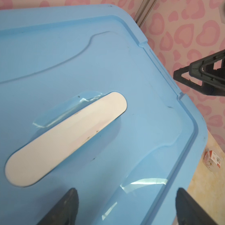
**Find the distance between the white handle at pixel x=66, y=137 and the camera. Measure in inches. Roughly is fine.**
Roughly 4 inches.

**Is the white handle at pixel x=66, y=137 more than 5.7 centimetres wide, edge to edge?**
nope

